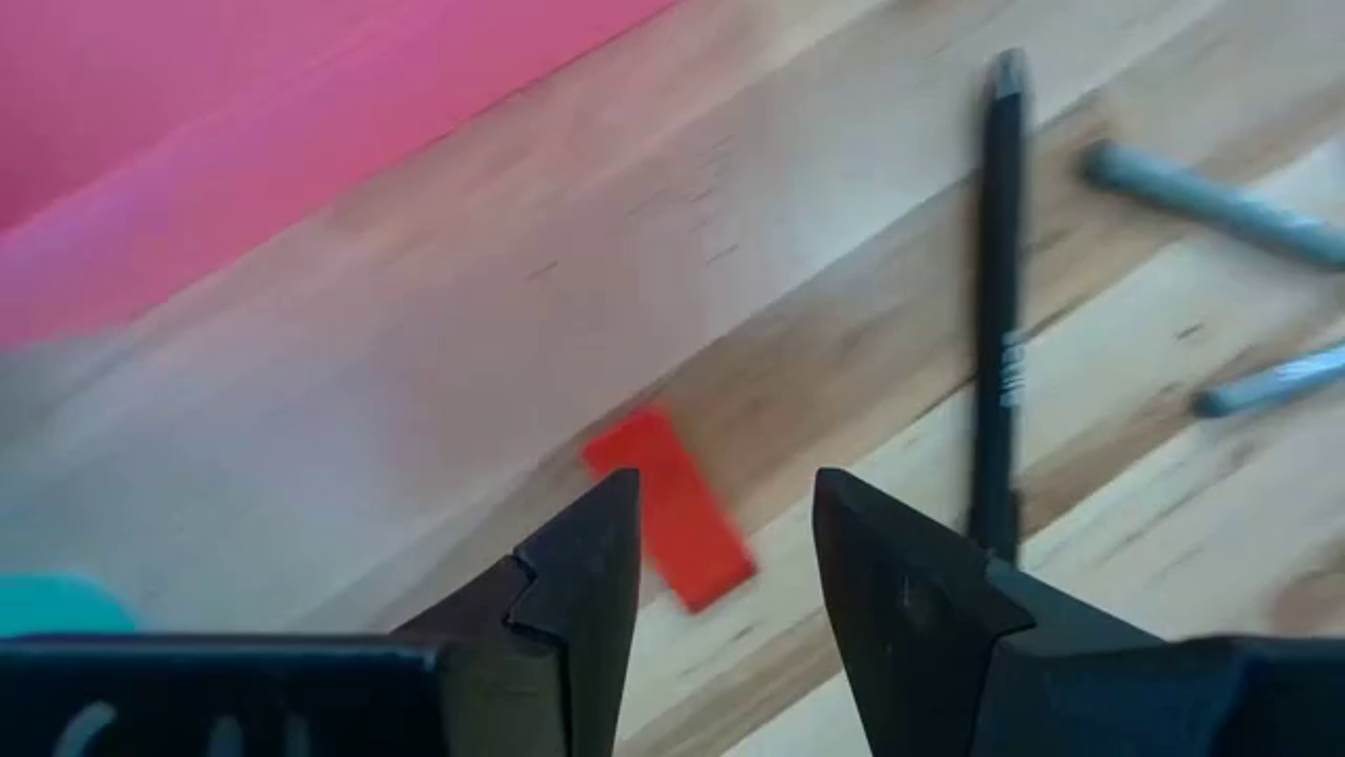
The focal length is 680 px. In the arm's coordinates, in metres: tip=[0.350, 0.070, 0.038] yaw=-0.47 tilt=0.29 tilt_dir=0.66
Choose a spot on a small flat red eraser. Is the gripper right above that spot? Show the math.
Small flat red eraser: at (671, 507)
Where the gripper would land: (692, 447)
Error right in the image: about -0.005 m
Error up in the image: about -0.014 m
Image right, in the arm's axes = (cos(yaw), sin(yaw)) = (cos(-0.47), sin(-0.47)) = (0.892, -0.453)
Image up, in the arm's axes = (-sin(yaw), cos(yaw)) = (0.453, 0.892)
Move = error right * image right + error up * image up = -0.005 * (0.892, -0.453) + (-0.014) * (0.453, 0.892) = (-0.011, -0.010) m
New position = tip + move = (0.350, 0.070) + (-0.011, -0.010) = (0.339, 0.060) m
Length of the move = sqrt((-0.011)^2 + (-0.010)^2) = 0.015 m
Lined up (within 0.02 m)? 0.015 < 0.02, so yes
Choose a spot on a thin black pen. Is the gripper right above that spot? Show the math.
Thin black pen: at (999, 316)
Where the gripper would land: (692, 447)
Error right in the image: about 0.073 m
Error up in the image: about 0.031 m
Image right, in the arm's axes = (cos(yaw), sin(yaw)) = (cos(-0.47), sin(-0.47)) = (0.892, -0.453)
Image up, in the arm's axes = (-sin(yaw), cos(yaw)) = (0.453, 0.892)
Move = error right * image right + error up * image up = 0.073 * (0.892, -0.453) + 0.031 * (0.453, 0.892) = (0.079, -0.005) m
New position = tip + move = (0.350, 0.070) + (0.079, -0.005) = (0.429, 0.065) m
Length of the move = sqrt(0.079^2 + (-0.005)^2) = 0.079 m
Lined up (within 0.02 m)? 0.079 >= 0.02, so no
